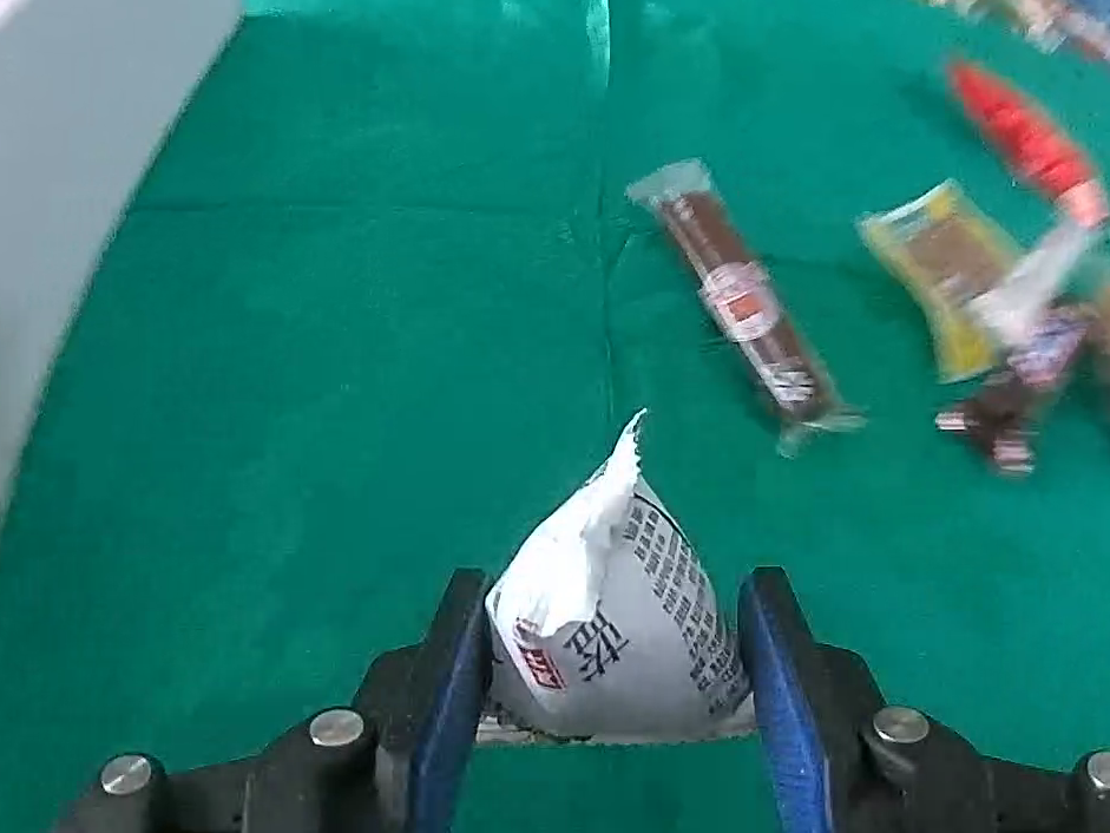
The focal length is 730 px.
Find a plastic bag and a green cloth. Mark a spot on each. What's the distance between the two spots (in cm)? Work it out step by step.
Plastic bag: at (615, 643), depth ≈ 9.2 cm
Green cloth: at (379, 308), depth ≈ 20.9 cm
Offset in the image plane ≈ 9.3 cm
Depth offset = 20.9 − 9.2 = 11.7 cm
Straight-line distance = √(offset in the image plane² + depth offset²) = √(9.3² + 11.7²) = 14.9 cm
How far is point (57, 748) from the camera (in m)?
0.120
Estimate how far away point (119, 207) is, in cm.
20.7
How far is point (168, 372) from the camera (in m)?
0.182
